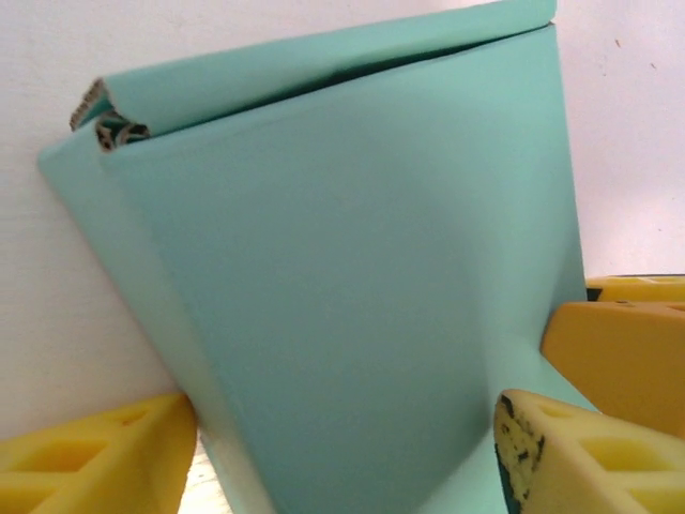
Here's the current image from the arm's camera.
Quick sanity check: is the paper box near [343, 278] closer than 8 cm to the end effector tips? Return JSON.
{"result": true}
